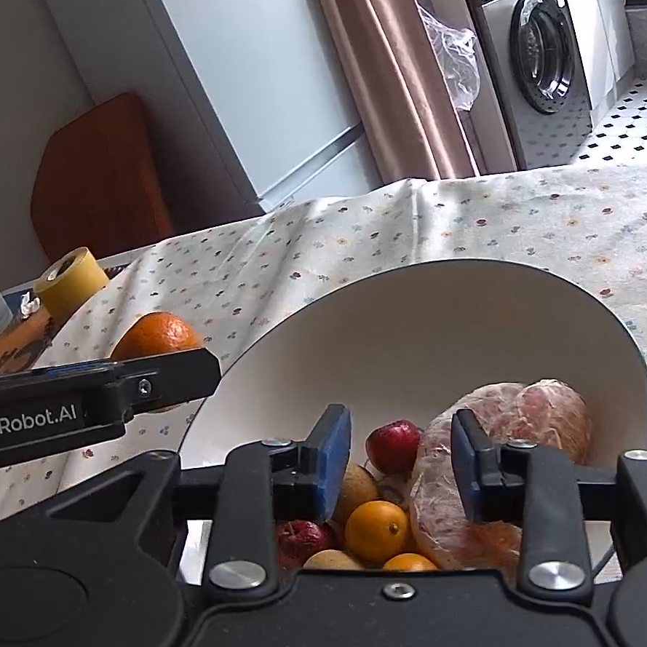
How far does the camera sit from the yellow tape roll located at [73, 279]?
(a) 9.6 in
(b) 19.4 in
b
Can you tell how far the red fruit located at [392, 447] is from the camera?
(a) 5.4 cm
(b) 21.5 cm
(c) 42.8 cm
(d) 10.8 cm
b
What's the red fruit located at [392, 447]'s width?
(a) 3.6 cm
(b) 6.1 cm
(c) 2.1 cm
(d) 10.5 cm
c
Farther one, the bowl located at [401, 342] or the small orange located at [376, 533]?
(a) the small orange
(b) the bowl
b
